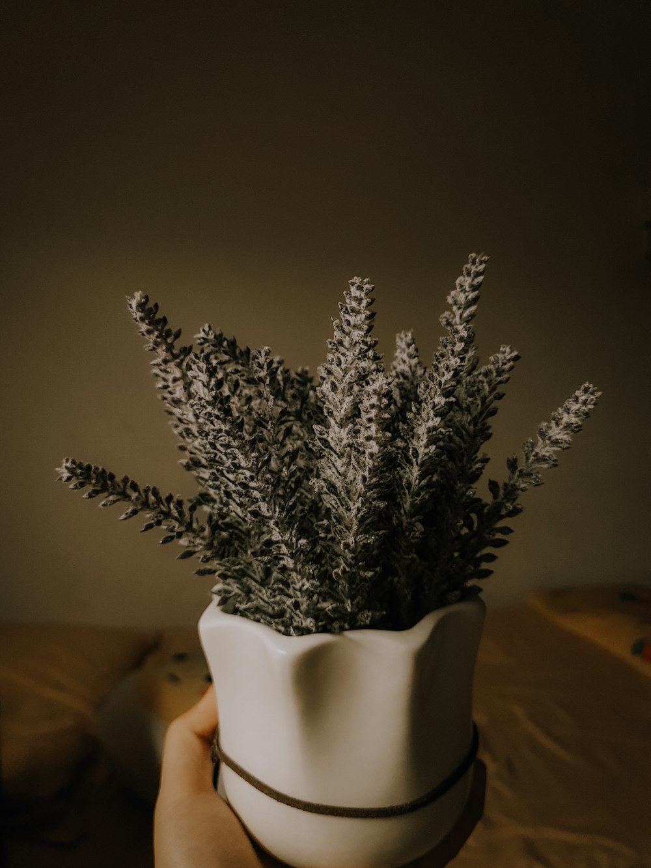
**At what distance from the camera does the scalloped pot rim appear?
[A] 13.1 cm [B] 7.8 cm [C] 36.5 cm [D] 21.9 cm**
[D] 21.9 cm

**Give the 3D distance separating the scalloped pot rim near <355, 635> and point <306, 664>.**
1.7 cm.

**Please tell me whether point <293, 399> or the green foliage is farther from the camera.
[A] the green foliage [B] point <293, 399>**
[B] point <293, 399>

